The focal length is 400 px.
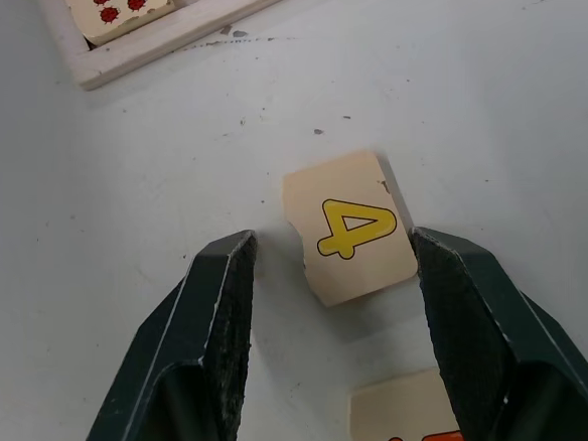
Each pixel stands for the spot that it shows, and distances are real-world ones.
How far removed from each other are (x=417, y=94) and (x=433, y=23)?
24 mm

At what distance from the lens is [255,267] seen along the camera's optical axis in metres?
0.101

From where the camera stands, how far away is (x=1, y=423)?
3.72 inches

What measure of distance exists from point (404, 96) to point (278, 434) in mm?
96

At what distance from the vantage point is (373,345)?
3.81 inches

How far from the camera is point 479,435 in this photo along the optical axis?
0.230ft

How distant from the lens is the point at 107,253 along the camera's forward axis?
0.340 feet

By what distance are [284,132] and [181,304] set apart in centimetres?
5.7

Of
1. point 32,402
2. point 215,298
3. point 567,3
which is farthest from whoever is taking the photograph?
point 567,3

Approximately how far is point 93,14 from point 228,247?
8.4cm

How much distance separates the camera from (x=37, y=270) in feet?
0.338

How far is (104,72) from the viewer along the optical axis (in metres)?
0.115

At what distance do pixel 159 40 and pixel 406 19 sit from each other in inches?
2.91

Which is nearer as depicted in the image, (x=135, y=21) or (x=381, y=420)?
(x=381, y=420)

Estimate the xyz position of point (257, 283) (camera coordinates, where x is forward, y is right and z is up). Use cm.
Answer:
(10.0, -0.9, -1.6)

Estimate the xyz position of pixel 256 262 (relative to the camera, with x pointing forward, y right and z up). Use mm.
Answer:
(101, -9, -11)

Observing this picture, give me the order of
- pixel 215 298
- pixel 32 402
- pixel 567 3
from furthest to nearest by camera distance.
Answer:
1. pixel 567 3
2. pixel 32 402
3. pixel 215 298

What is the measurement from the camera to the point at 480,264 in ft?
0.260

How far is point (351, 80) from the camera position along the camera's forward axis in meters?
0.113

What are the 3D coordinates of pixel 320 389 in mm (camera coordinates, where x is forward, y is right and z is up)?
(95, 7, -41)

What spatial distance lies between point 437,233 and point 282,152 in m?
0.046
